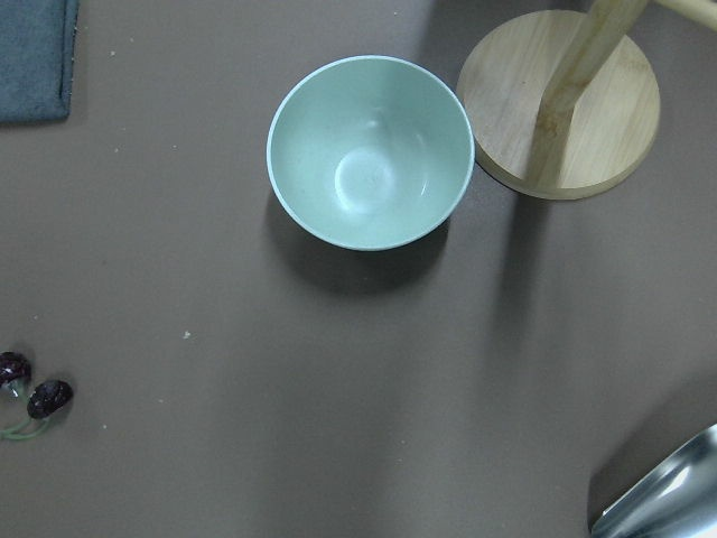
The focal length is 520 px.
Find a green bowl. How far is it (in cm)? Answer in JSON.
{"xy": [370, 145], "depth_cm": 38.1}
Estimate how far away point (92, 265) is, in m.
0.385
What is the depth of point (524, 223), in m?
0.376
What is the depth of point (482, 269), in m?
0.371
